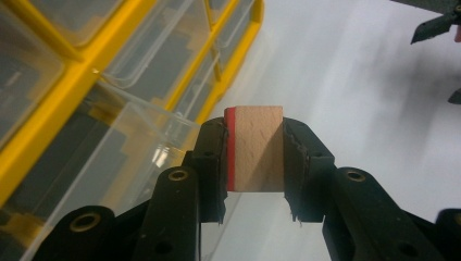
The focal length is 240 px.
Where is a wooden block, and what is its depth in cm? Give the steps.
Pixel: (253, 122)
Edge pixels: (254, 107), (254, 190)
Size in pixels = 190 - 107 = 83 px
Physical size ≈ 3.1 cm
Distance from the camera = focal length * physical size / size in pixels = 240 * 3.1 / 83 = 9.0 cm
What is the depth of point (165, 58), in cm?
19.0
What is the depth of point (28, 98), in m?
0.11
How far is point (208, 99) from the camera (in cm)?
32.2
